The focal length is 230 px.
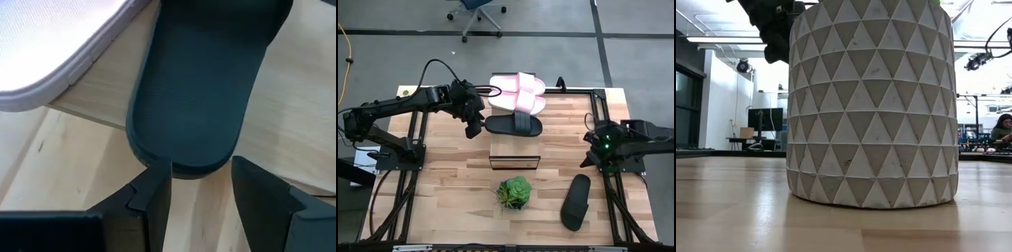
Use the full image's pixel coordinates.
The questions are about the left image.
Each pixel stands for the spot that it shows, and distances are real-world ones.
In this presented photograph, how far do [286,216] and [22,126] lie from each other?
33.2cm

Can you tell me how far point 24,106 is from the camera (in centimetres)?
14.3

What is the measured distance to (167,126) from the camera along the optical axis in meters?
0.140

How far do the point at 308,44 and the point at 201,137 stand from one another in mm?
162

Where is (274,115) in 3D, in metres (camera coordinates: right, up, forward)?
(0.091, 0.009, 0.186)

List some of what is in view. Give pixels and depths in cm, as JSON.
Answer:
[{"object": "shelf", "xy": [303, 105], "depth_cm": 19.2}]

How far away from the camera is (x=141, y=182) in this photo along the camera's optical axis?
0.077 metres

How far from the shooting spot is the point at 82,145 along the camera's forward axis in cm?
30.7

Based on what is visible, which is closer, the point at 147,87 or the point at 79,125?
the point at 147,87

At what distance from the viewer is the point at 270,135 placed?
0.181 m

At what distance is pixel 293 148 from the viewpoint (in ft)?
0.590

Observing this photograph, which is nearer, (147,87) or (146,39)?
(147,87)

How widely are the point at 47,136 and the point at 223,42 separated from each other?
25.4 centimetres

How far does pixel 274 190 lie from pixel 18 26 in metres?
0.172

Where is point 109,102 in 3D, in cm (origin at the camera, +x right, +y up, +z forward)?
(-4.3, 1.7, 17.2)

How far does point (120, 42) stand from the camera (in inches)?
7.38

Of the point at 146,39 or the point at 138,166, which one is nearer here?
the point at 146,39

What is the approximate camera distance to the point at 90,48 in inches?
6.22
